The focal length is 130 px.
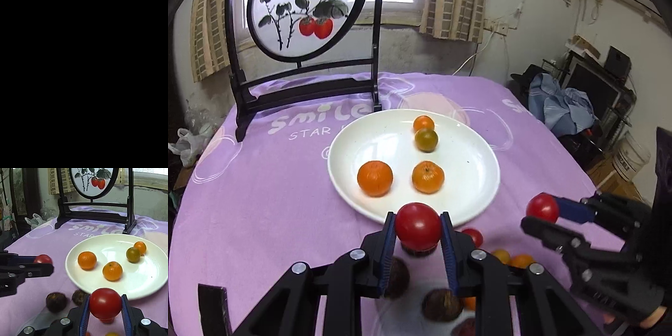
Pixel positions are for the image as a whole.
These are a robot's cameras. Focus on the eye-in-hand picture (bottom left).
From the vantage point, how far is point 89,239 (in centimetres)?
39.1

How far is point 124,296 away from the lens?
0.341 feet

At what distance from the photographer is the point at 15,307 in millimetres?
255

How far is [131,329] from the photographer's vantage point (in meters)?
0.06

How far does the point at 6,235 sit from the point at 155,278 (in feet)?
7.06

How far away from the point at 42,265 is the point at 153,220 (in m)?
0.54

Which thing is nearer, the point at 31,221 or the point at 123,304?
the point at 123,304

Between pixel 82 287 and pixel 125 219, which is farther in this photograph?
pixel 125 219

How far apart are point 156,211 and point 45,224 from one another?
0.88 meters

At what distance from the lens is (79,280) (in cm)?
27.5

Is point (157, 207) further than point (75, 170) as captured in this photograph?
Yes

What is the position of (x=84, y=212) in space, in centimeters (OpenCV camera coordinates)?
(-0.2, -18.7, 57.4)

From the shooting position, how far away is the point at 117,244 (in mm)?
380

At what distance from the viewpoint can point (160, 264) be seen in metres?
0.27

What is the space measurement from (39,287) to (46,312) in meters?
0.08

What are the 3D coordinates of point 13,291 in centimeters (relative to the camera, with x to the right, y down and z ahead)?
(-6.5, 3.2, 9.5)

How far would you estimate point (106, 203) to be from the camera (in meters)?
0.48
